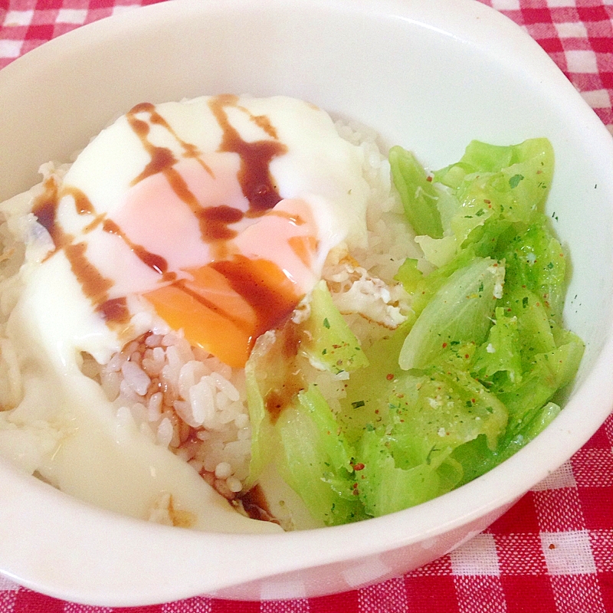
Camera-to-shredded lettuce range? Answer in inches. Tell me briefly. It's about 9.1 in away.
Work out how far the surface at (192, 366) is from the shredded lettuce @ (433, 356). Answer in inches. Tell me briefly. They're about 2.3 in apart.
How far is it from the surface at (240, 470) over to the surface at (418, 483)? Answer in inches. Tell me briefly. That's roughly 2.0 in.
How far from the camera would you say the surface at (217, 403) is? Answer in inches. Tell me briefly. I'd say 9.1 in.
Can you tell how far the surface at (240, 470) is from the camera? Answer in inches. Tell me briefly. That's 9.2 in.
